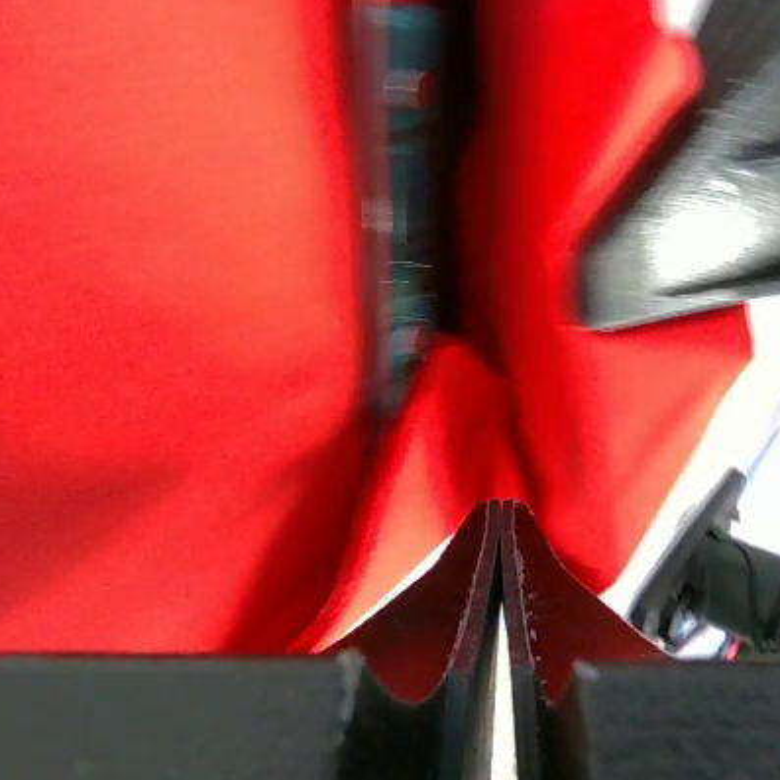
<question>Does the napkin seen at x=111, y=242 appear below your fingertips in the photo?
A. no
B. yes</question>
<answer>A</answer>
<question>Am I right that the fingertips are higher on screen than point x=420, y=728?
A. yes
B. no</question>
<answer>A</answer>
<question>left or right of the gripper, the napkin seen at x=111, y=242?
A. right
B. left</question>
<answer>B</answer>
